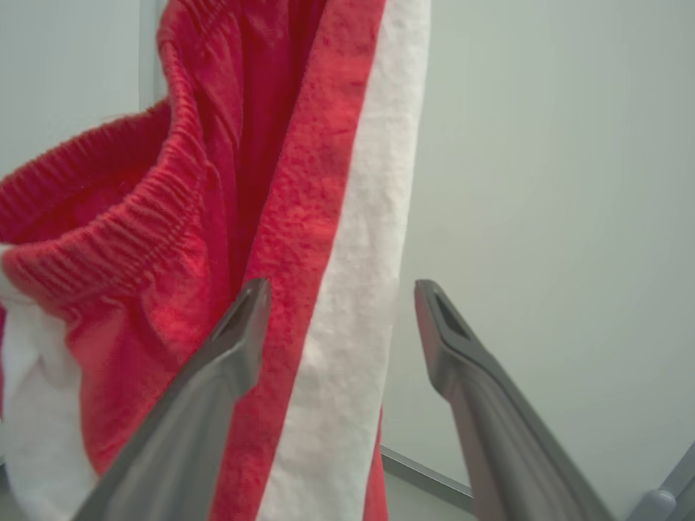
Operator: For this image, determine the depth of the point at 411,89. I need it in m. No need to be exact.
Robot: Around 0.13 m.
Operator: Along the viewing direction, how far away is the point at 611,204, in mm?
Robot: Around 480 mm.
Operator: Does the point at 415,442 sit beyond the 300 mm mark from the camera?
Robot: Yep.
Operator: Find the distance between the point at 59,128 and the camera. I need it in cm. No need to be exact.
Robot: Around 46 cm.
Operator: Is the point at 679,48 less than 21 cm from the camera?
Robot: Nope.
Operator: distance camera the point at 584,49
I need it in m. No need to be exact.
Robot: Around 0.43 m.
